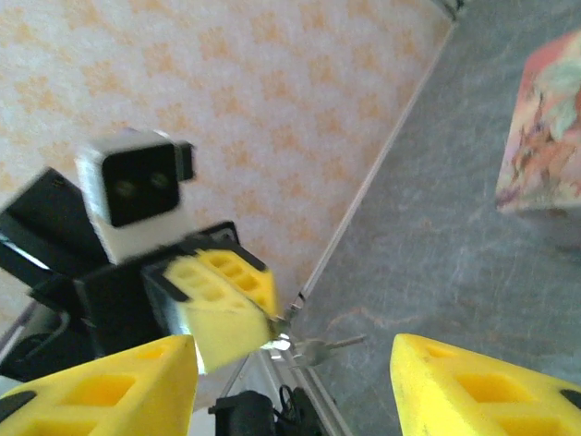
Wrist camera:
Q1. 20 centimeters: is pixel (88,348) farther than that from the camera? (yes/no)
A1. Yes

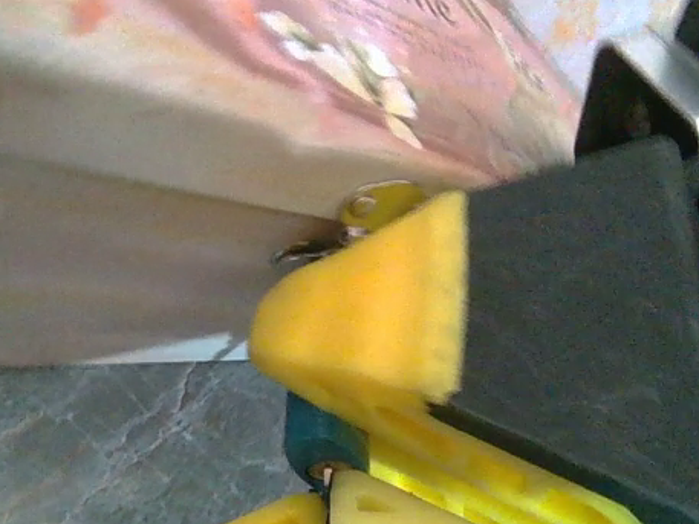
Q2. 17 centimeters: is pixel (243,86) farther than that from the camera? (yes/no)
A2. No

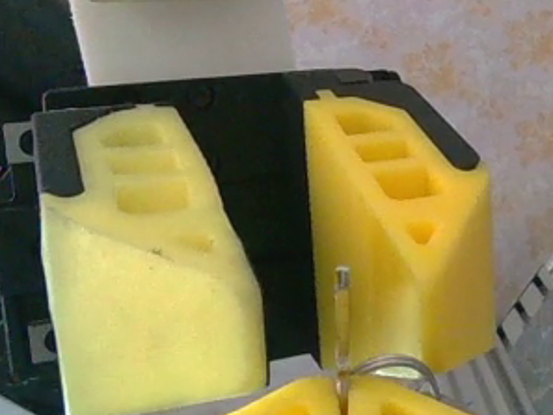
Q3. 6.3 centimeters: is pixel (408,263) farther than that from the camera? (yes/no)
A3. Yes

